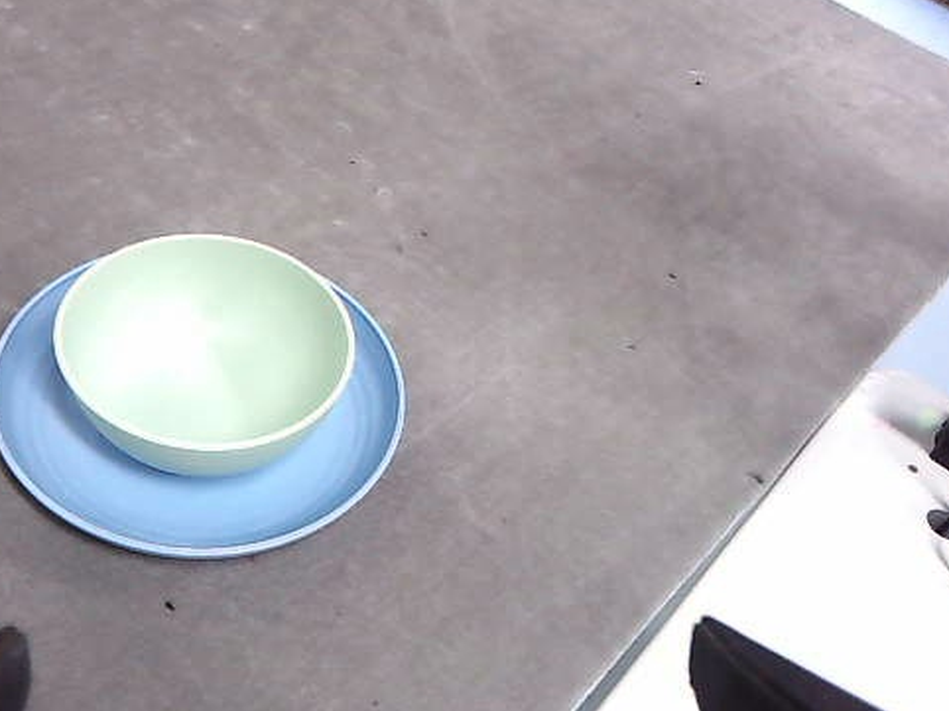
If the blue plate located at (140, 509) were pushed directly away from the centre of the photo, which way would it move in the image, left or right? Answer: left
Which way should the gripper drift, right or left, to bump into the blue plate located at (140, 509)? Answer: left
